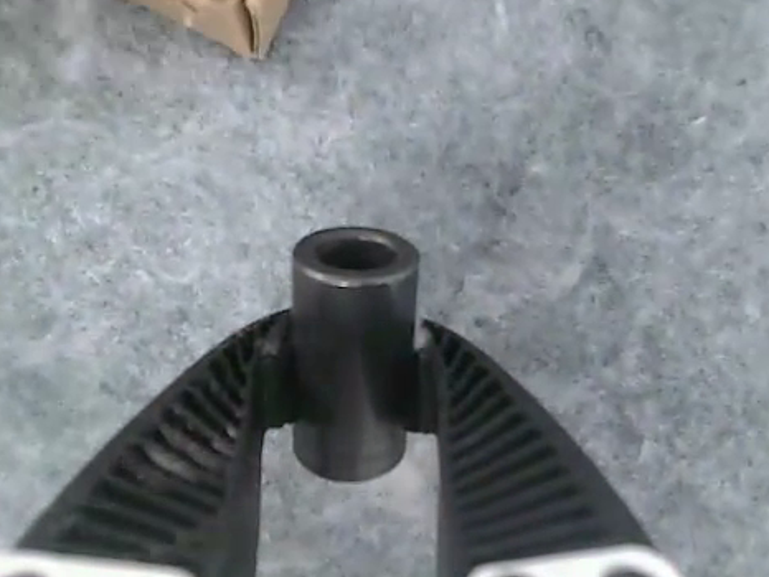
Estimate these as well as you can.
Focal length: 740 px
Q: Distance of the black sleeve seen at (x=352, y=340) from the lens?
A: 112 millimeters
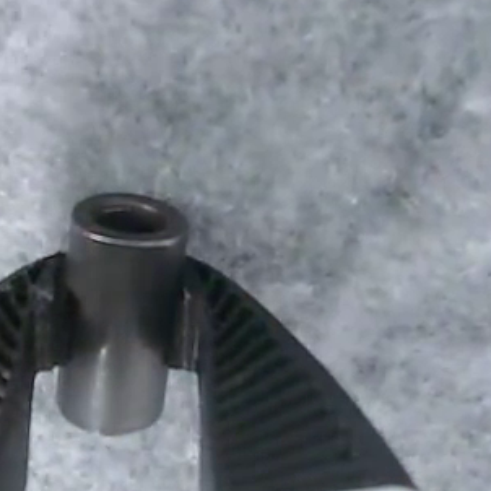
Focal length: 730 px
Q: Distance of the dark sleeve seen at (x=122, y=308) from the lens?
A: 107 millimeters
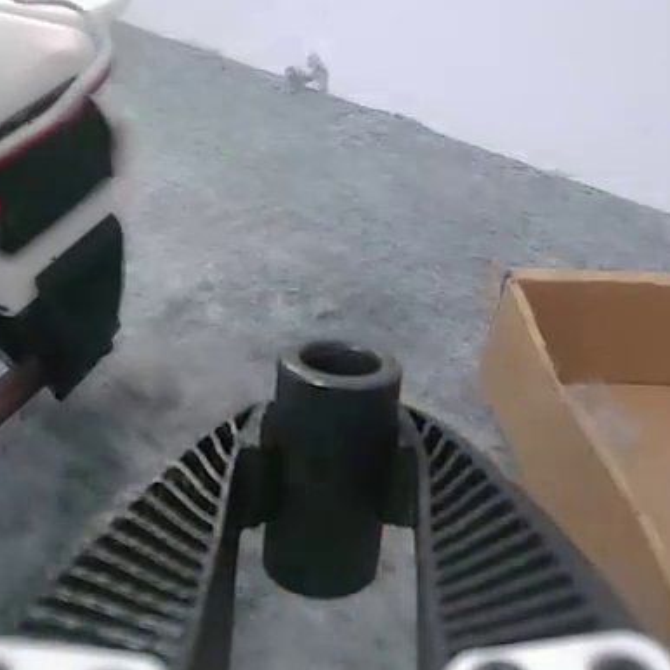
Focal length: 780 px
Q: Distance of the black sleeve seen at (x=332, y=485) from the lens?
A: 111 millimeters
